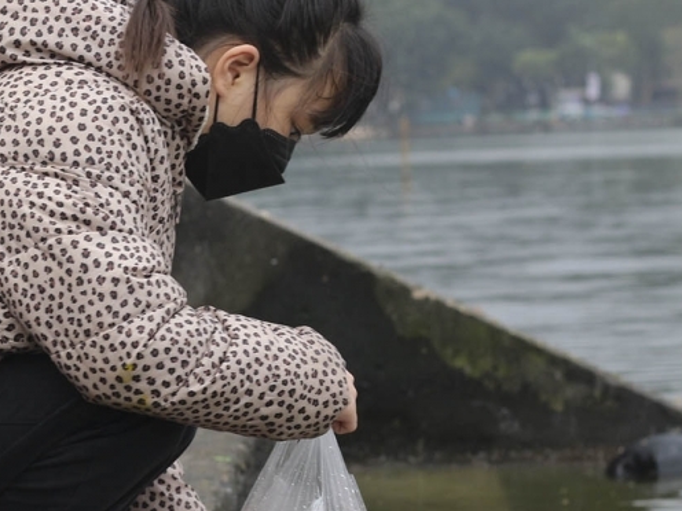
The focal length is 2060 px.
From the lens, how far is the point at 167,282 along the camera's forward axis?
7.79ft

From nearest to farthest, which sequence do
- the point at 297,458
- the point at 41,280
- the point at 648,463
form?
the point at 41,280
the point at 297,458
the point at 648,463

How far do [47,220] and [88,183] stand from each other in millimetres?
69

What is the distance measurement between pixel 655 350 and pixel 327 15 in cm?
733

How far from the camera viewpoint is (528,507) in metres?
5.79

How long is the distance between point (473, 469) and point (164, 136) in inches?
162

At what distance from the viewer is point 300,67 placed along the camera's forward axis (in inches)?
102

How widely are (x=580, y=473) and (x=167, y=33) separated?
4.14 metres

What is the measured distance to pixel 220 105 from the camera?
261 centimetres

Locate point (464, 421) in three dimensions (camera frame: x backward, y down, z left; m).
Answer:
(-6.55, 0.53, -0.39)

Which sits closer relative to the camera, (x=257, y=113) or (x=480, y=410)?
(x=257, y=113)

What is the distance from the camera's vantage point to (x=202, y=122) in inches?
100

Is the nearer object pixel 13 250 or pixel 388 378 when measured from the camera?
pixel 13 250

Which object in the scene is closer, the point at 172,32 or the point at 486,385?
the point at 172,32

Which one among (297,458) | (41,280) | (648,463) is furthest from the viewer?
(648,463)

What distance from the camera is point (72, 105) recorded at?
2402 mm

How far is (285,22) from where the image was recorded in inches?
100

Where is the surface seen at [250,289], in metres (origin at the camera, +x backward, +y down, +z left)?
(-6.27, 0.10, 0.27)

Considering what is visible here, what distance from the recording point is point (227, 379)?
7.86 feet

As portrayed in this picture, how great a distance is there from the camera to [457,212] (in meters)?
25.6

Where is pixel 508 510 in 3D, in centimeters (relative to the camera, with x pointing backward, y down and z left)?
(-574, 71, -47)

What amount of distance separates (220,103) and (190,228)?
3628 millimetres

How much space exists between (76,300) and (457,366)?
4.22 metres
